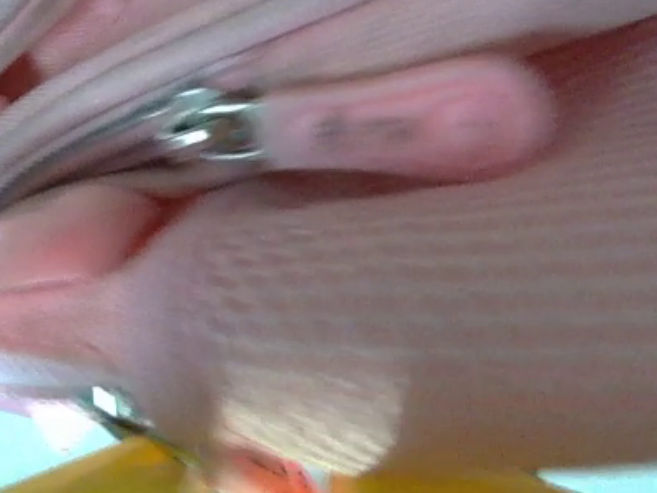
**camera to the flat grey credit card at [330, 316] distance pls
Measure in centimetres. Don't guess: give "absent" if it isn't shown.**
absent

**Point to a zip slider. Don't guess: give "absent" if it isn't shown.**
[212, 126]

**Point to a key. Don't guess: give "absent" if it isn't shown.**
absent

